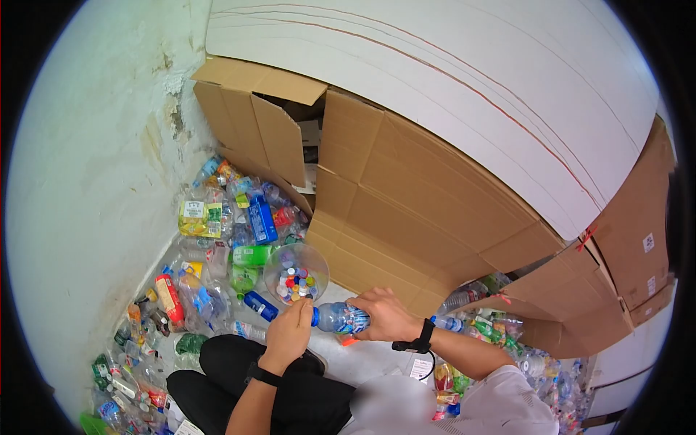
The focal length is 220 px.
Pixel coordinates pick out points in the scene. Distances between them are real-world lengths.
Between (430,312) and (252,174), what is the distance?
3.185ft

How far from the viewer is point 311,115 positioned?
705mm

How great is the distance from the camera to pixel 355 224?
0.836 metres

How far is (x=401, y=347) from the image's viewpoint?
15.31 inches

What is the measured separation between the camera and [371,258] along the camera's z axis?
0.894 metres

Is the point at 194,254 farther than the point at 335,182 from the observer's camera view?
Yes

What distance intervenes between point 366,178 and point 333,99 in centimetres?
23.7

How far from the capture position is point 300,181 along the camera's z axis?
618mm

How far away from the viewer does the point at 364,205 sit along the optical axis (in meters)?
0.716

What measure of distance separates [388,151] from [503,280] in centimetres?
108.4

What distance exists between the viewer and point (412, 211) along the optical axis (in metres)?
0.636

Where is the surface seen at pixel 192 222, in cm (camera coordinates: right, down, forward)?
(-59.4, 0.4, 71.3)

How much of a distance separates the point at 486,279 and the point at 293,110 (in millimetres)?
1206

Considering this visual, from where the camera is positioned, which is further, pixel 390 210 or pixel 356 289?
pixel 356 289

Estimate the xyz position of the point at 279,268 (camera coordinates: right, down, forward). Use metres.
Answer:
(-0.272, 0.194, 0.879)

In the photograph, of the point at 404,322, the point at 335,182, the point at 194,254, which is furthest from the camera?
the point at 194,254

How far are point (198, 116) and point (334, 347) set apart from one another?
1.035m

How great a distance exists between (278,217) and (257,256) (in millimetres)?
169

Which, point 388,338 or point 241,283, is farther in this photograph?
point 241,283

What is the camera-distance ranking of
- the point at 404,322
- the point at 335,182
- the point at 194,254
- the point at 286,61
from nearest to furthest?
1. the point at 404,322
2. the point at 335,182
3. the point at 194,254
4. the point at 286,61

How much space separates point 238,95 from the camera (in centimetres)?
42.2

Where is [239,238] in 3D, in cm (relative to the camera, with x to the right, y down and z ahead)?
(-41.6, 6.5, 79.6)

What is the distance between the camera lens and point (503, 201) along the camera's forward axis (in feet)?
1.305
